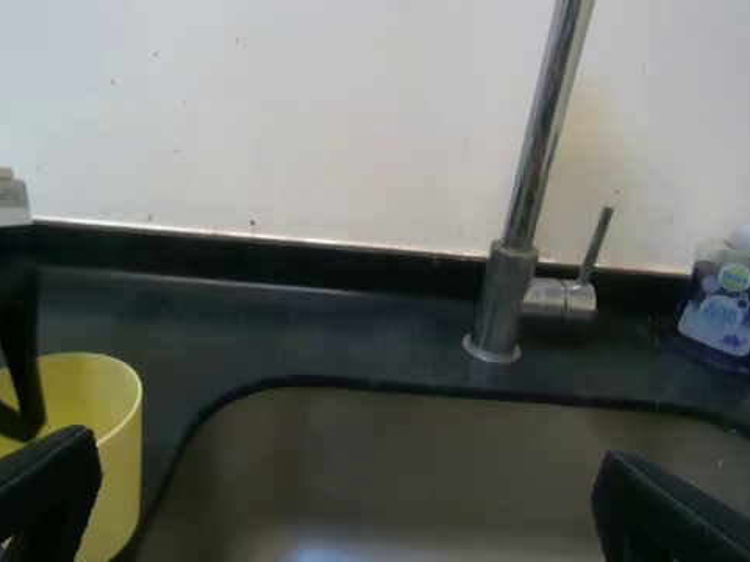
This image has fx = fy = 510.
With respect to the gripper tips, the lateral displacement of the blue soap bottle at 732,305 is 0.300 meters to the right.
